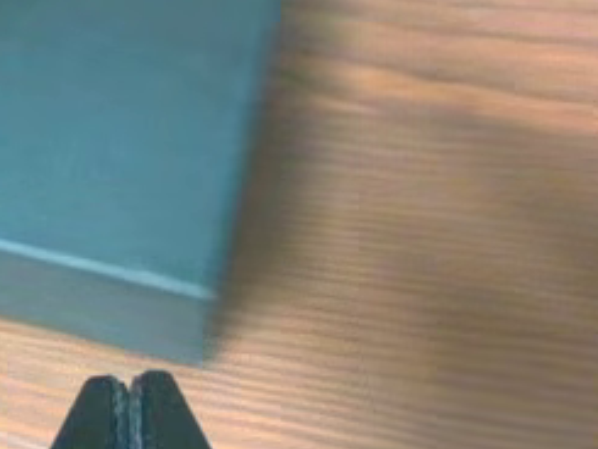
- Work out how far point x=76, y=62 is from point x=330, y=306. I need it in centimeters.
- 13.5 cm
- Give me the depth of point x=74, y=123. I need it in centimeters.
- 22.9 cm
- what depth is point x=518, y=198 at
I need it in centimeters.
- 34.1 cm
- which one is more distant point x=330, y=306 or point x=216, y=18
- point x=330, y=306
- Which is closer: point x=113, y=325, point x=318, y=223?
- point x=113, y=325
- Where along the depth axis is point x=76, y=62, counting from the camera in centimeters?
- 23.9 cm
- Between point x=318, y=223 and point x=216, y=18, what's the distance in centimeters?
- 10.3 cm
